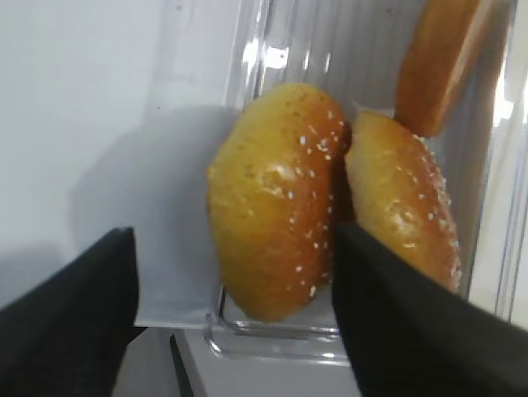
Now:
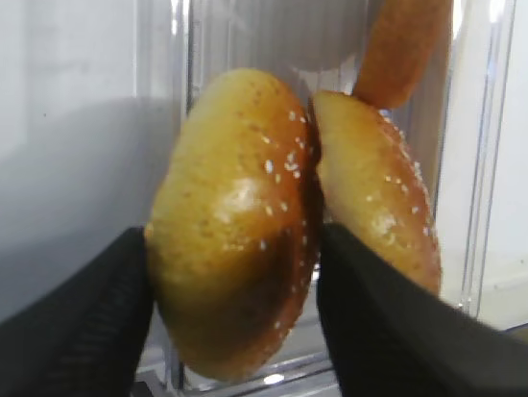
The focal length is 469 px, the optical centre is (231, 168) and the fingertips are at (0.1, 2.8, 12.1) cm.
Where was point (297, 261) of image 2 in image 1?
[321, 224]
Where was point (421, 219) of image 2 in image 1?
[429, 207]
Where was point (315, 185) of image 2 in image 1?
[343, 171]
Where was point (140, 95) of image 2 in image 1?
[227, 105]
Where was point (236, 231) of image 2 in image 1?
[271, 178]
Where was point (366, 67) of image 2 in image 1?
[399, 92]
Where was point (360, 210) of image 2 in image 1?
[372, 188]
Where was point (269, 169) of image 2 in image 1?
[302, 142]
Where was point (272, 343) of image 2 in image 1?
[293, 285]
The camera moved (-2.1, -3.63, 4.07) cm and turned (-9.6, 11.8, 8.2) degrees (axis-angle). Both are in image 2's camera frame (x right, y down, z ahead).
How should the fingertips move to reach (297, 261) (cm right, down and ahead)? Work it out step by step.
Same point in image 1: (321, 224)
Lens distortion: small
Without the rotation = (321, 224) rotated by (9.6, -11.8, -8.2) degrees = (225, 139)
Shift in y = 139 − 261 = -122 px
Pixels from centre = 139 − 168 = -29 px
Depth = (focal length × move down − pixels from centre × move ahead) / shift = (469 × (-3.63) − (-29) × 4.07) / (-122) = (-1702.47 − (-118.03)) / (-122) = -1584.44 / (-122) = 13.0 cm
Right of the camera = (x − centre x) × depth / focal length = (297 − 231) × 13.0 / 469 = 1.8 cm
Down from the camera = (y − centre y) × depth / focal length = (261 − 168) × 13.0 / 469 = 2.6 cm
Offset = (right, down, depth) − fingertips = (1.8, 2.6, 13.0) − (0.1, 2.8, 12.1) = (1.7, -0.2, 0.9) cm
Between the fingers? maybe
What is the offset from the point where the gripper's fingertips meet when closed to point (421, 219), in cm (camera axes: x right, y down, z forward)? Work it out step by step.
Same point in image 1: (429, 207)
Lens distortion: small
Without the rotation = (429, 207) rotated by (9.6, -11.8, -8.2) degrees = (321, 108)
Shift in y = 108 − 219 = -111 px
Pixels from centre = 108 − 168 = -60 px
Depth = (focal length × move down − pixels from centre × move ahead) / shift = (469 × (-3.63) − (-60) × 4.07) / (-111) = (-1702.47 − (-244.2)) / (-111) = -1458.27 / (-111) = 13.1 cm
Right of the camera = (x − centre x) × depth / focal length = (421 − 231) × 13.1 / 469 = 5.3 cm
Down from the camera = (y − centre y) × depth / focal length = (219 − 168) × 13.1 / 469 = 1.4 cm
Offset = (right, down, depth) − fingertips = (5.3, 1.4, 13.1) − (0.1, 2.8, 12.1) = (5.2, -1.4, 1.0) cm
Between the fingers? no
